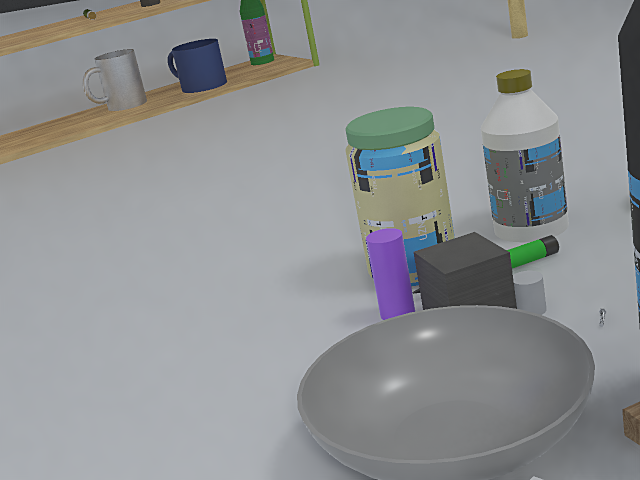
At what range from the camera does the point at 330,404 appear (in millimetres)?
641

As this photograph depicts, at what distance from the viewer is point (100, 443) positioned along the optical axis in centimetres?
69.8

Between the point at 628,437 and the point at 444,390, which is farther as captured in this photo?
the point at 444,390

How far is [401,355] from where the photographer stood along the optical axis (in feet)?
2.247

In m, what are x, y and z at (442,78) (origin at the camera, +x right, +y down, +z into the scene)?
(0.189, -0.249, 1.507)

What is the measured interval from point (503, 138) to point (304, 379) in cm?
32.9

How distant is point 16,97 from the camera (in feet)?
6.736

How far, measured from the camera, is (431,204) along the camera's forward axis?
2.673 ft

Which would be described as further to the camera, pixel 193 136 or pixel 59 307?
pixel 193 136

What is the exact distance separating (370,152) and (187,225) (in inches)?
14.08

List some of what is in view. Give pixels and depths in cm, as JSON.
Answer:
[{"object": "bottle", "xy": [524, 162], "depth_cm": 85.2}, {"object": "cylinder", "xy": [530, 291], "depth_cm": 74.2}]

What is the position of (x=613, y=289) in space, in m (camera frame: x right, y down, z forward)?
(0.231, 0.039, 0.767)

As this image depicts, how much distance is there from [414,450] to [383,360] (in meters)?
0.086

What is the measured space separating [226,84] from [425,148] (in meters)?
0.977

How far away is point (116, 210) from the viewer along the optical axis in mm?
1199

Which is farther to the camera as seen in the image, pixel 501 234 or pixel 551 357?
pixel 501 234

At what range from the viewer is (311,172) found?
1.192 m

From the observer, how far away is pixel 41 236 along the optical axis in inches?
45.67
